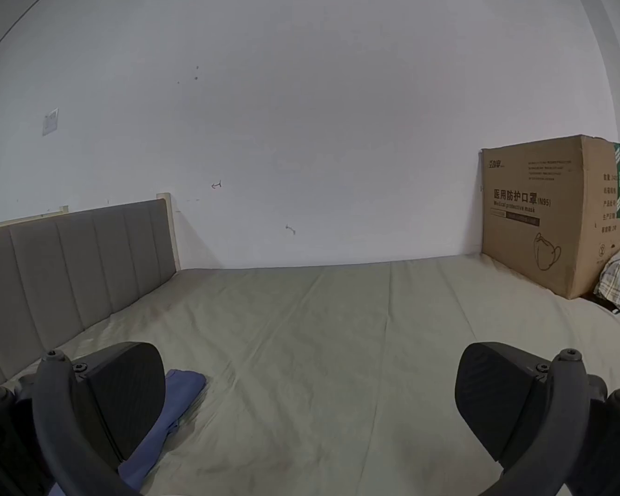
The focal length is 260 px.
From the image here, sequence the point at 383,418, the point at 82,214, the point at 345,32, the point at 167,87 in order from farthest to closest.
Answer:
the point at 167,87
the point at 345,32
the point at 82,214
the point at 383,418

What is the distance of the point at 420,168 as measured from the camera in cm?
104.5

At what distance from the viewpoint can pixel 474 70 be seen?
879mm

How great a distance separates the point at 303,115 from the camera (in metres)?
1.025

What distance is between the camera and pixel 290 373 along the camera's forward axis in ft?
1.612

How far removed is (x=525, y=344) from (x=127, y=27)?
88.37 inches

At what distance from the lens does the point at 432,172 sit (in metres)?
1.045

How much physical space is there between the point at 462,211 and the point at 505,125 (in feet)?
1.598

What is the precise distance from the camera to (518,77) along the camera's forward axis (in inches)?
33.28

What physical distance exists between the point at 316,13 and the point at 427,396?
1432 mm

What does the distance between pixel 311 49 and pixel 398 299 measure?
1.077 metres

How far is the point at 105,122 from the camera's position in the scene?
108.5 centimetres

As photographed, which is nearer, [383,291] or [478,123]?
[383,291]

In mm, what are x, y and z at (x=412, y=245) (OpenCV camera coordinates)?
(460, -2, 1132)

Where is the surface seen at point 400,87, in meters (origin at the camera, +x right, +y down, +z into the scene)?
(0.397, -0.688, 0.952)

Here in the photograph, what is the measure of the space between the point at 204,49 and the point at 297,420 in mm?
1454

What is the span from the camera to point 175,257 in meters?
1.188

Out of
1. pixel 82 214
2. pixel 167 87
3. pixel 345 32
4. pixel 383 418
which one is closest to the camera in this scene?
pixel 383 418

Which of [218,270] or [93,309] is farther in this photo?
[218,270]

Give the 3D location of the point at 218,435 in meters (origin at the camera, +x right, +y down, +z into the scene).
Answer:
(-0.141, 0.300, 0.336)

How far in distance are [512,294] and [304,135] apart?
39.07 inches

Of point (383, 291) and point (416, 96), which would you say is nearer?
point (383, 291)

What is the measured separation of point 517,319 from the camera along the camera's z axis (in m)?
0.535
